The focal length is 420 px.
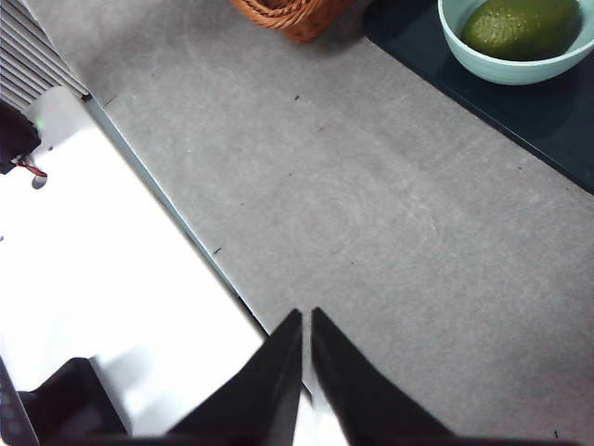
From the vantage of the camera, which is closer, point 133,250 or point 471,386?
point 471,386

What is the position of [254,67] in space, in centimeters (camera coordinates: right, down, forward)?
(-4.9, -15.2, 41.4)

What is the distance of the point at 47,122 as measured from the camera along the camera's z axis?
1.524ft

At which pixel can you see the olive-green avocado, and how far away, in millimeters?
(520, 26), 290 millimeters

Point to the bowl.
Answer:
[515, 72]

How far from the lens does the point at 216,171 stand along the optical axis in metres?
0.388

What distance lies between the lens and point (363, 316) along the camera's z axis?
0.312m

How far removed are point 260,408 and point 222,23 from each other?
1.475ft

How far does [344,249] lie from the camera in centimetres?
33.2

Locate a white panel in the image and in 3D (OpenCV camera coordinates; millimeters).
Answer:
[103, 280], at (-182, 53, 382)

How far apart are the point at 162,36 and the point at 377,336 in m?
0.387

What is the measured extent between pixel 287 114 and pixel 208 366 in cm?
22.8

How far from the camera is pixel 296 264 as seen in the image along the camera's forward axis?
1.111ft

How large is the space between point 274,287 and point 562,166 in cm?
23.2

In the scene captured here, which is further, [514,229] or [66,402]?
[66,402]

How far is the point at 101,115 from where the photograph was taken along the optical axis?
45.1 cm

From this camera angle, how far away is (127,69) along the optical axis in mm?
461

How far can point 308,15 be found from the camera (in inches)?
13.57

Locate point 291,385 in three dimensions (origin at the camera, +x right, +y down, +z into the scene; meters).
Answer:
(-0.003, 0.037, 0.095)
